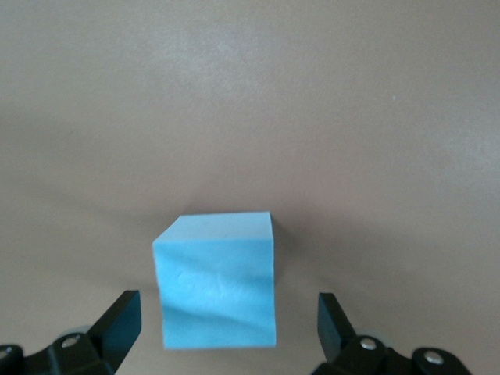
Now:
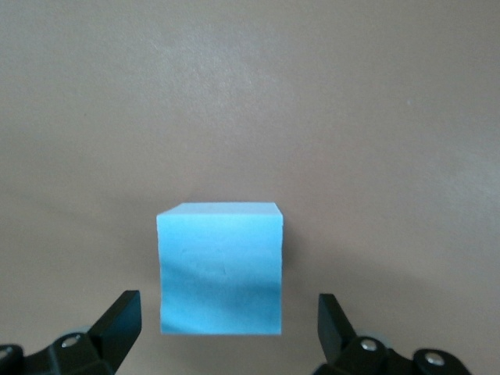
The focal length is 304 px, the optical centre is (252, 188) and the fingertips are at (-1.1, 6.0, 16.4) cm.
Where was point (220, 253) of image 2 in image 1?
[214, 274]
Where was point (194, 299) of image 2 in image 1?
[192, 318]
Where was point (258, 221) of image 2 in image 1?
[250, 244]
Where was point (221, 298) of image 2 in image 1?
[218, 316]
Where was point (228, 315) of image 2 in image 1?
[225, 331]
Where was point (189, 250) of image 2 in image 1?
[185, 273]
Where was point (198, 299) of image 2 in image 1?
[197, 318]
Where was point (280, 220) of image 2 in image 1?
[270, 243]
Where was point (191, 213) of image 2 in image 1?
[186, 237]
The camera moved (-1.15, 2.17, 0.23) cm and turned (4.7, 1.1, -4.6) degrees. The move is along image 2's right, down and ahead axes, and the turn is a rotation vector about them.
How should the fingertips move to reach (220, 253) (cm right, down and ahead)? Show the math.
In image 1: (214, 274)
Lens distortion: small
Without the rotation = (214, 274) rotated by (-4.7, -1.1, 4.6) degrees = (199, 298)
Shift in y = 298 - 253 = 45 px
Pixels from centre = 298 - 188 = 110 px
Depth = (focal length * move down - pixels from centre * move ahead) / shift = (304 * 2.17 - 110 * 0.23) / 45 = (659.68 - 25.3) / 45 = 634.38 / 45 = 14.1 cm
Right of the camera = (x - centre x) * depth / focal length = (220 - 252) * 14.1 / 304 = -1.5 cm
Down from the camera = (y - centre y) * depth / focal length = (253 - 188) * 14.1 / 304 = 3.0 cm
Offset = (right, down, depth) - fingertips = (-1.5, 3.0, 14.1) - (-1.1, 6.0, 16.4) = (-0.4, -3.0, -2.3) cm
Between the fingers? no
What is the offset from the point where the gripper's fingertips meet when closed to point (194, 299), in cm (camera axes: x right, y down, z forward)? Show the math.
In image 1: (192, 318)
Lens distortion: small
Without the rotation = (192, 318) rotated by (-4.7, -1.1, 4.6) degrees = (172, 343)
Shift in y = 343 - 299 = 44 px
Pixels from centre = 343 - 188 = 155 px
Depth = (focal length * move down - pixels from centre * move ahead) / shift = (304 * 2.17 - 155 * 0.23) / 44 = (659.68 - 35.65) / 44 = 624.03 / 44 = 14.2 cm
Right of the camera = (x - centre x) * depth / focal length = (194 - 252) * 14.2 / 304 = -2.7 cm
Down from the camera = (y - centre y) * depth / focal length = (299 - 188) * 14.2 / 304 = 5.2 cm
Offset = (right, down, depth) - fingertips = (-2.7, 5.2, 14.2) - (-1.1, 6.0, 16.4) = (-1.6, -0.8, -2.2) cm
Between the fingers? maybe
